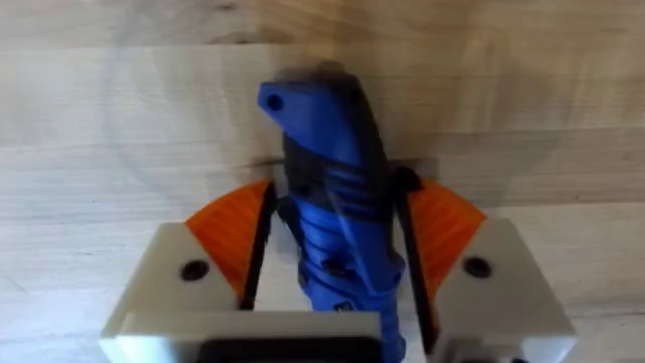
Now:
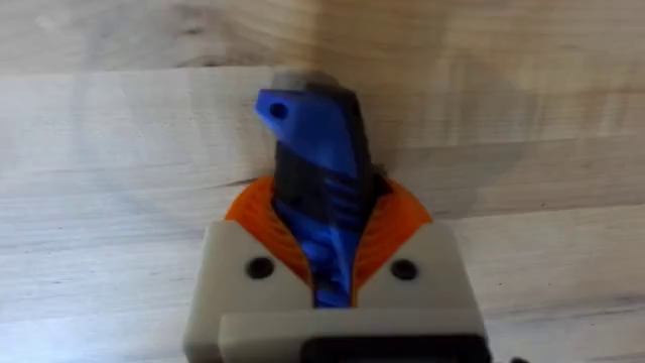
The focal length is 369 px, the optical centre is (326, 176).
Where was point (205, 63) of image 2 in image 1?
[236, 39]
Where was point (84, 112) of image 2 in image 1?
[117, 87]
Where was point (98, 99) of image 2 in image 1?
[131, 74]
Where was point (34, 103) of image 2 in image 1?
[71, 77]
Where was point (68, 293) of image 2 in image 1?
[98, 265]
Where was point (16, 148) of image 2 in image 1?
[53, 122]
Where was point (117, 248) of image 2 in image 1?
[145, 223]
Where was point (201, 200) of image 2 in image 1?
[227, 178]
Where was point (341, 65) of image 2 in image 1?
[372, 44]
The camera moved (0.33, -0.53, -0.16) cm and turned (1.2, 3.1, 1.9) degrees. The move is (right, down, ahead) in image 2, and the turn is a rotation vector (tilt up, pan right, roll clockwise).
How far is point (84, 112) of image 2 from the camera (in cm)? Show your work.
Same point in image 1: (117, 87)
Lens distortion: small
Without the rotation = (117, 87) rotated by (-1.2, -3.1, -1.9) degrees = (88, 100)
Parallax in y = 100 - 112 = -12 px
Pixels from centre = 100 - 176 = -76 px
Depth = (focal length · move down - pixels from centre · move ahead) / parallax = (369 · (-0.53) - (-76) · (-0.16)) / (-12) = (-195.57 - 12.16) / (-12) = -207.73 / (-12) = 17.3 cm
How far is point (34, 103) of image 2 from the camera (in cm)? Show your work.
Same point in image 1: (71, 77)
Lens distortion: small
Without the rotation = (71, 77) rotated by (-1.2, -3.1, -1.9) degrees = (39, 91)
Parallax in y = 91 - 103 = -12 px
Pixels from centre = 91 - 176 = -85 px
Depth = (focal length · move down - pixels from centre · move ahead) / parallax = (369 · (-0.53) - (-85) · (-0.16)) / (-12) = (-195.57 - 13.6) / (-12) = -209.17 / (-12) = 17.4 cm
